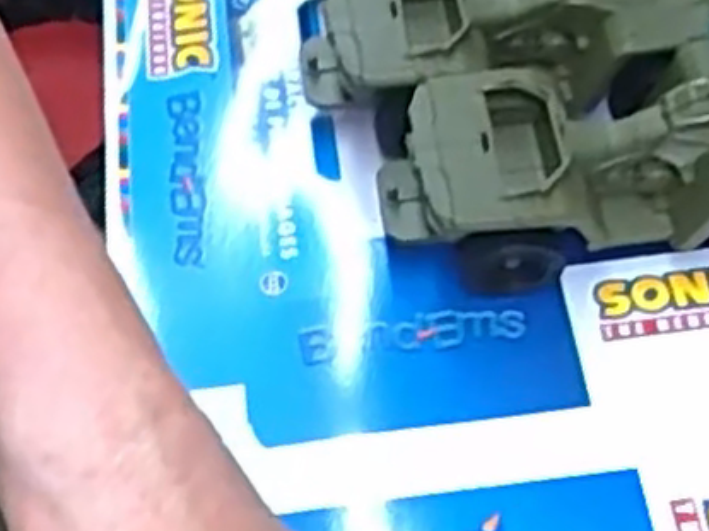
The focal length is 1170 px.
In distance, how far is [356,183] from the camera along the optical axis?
59.7 cm

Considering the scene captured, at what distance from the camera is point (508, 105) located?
1.651 feet

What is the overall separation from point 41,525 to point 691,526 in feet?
1.141

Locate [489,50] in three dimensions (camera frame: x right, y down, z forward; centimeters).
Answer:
(6.3, -10.0, 53.9)

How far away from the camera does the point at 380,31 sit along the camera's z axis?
0.524 meters

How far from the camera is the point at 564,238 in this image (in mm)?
497

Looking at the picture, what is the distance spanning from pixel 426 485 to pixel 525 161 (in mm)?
145

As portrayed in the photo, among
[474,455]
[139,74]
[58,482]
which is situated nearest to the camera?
[58,482]

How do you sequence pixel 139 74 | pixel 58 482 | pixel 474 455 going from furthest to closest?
1. pixel 139 74
2. pixel 474 455
3. pixel 58 482

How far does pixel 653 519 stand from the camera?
1.560 ft

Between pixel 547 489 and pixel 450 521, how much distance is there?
43 mm

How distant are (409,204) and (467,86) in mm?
57

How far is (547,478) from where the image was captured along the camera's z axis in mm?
484

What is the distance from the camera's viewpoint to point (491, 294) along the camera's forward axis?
51.9cm

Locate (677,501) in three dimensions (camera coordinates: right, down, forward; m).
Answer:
(0.131, 0.095, 0.477)

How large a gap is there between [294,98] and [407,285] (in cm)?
12.5

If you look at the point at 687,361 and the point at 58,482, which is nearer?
the point at 58,482

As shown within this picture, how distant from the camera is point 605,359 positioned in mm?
511

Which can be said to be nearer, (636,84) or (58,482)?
(58,482)

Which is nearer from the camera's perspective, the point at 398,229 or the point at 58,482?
the point at 58,482

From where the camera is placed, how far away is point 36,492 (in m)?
0.184

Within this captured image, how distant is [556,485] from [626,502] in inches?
1.13

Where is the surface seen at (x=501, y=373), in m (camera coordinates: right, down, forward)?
(0.064, 0.047, 0.511)
